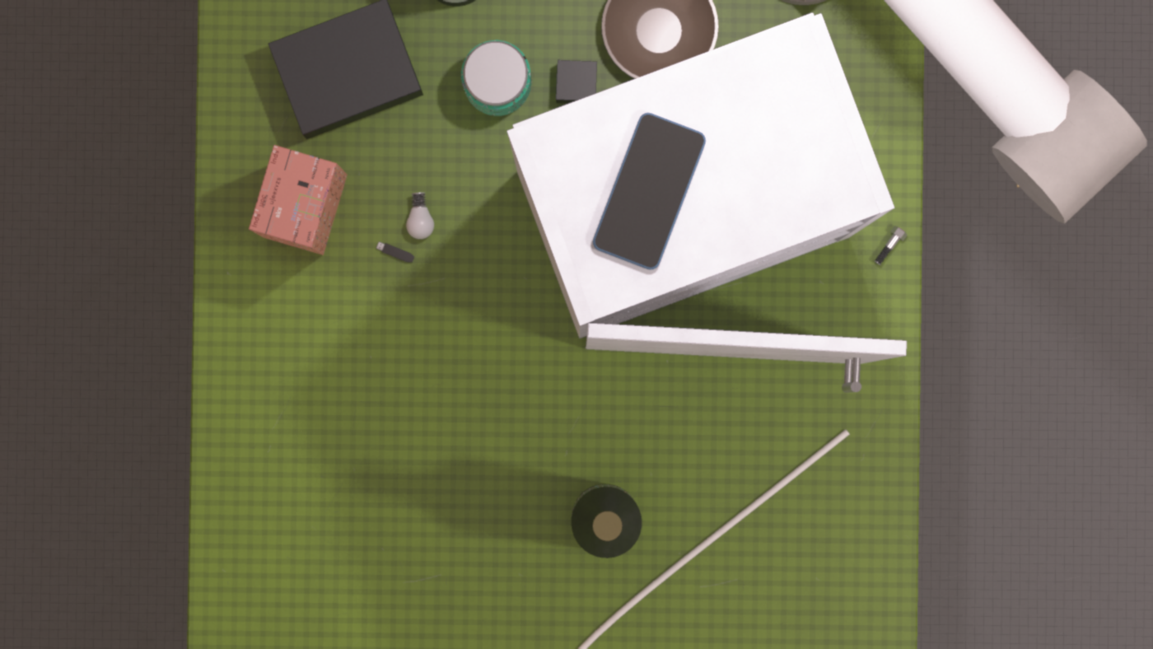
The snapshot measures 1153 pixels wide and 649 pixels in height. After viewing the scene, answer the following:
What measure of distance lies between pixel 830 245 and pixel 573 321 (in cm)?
30.3

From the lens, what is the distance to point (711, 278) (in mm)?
3463

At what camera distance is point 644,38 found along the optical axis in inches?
151.07

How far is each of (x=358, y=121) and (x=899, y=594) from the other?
808 mm

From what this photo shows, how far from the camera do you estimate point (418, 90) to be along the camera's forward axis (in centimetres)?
377.5

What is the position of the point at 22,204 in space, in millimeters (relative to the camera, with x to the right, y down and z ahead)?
(-736, -159, 4527)

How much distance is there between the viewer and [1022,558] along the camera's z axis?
4.51m

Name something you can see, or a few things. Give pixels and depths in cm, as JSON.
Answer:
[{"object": "plug", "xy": [395, 252], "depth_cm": 382.8}, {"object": "cube", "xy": [575, 80], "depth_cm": 379.5}]

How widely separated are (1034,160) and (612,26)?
0.61 meters

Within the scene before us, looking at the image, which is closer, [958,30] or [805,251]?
[958,30]

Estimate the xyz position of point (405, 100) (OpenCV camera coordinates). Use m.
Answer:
(-0.192, -0.252, 3.819)

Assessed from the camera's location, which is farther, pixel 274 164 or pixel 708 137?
pixel 274 164

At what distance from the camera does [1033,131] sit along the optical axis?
341.6 centimetres

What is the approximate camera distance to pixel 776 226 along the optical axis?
3.29 m

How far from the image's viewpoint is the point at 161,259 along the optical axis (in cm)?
452.5

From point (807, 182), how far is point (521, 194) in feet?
2.03

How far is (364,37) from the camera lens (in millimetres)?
3776
